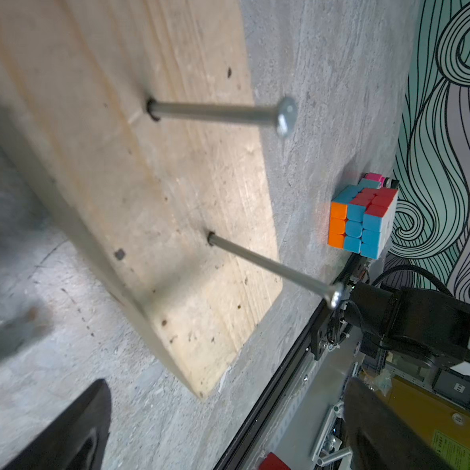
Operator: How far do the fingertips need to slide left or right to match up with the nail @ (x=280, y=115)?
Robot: 0.4 in to the right.
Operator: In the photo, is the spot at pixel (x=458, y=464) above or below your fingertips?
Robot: Below.
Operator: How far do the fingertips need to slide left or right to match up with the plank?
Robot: 1.4 in to the left.
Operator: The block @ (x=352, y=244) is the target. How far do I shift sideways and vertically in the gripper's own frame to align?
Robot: 5.6 in to the right, 2.2 in down.
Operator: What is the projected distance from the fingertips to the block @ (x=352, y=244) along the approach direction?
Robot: 8.0 in.
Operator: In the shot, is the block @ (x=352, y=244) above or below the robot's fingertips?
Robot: Above.
